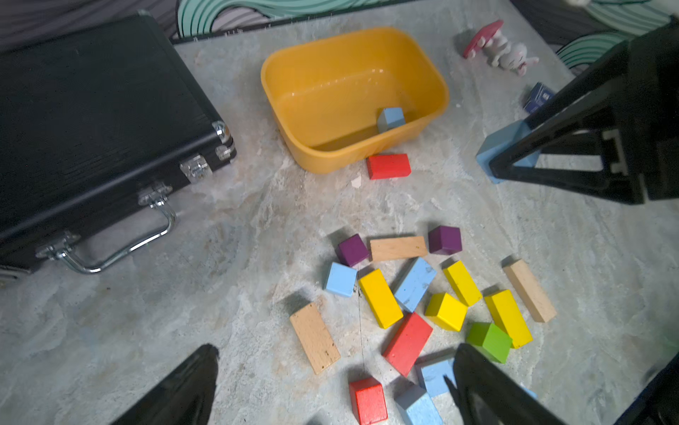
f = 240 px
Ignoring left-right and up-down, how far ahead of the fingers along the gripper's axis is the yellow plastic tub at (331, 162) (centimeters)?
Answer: 22.8 centimetres
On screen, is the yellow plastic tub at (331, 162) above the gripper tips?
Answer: Yes
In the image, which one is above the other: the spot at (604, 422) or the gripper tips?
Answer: The gripper tips
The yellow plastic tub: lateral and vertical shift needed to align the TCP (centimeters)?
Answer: Left 0.5 centimetres; up 1.1 centimetres
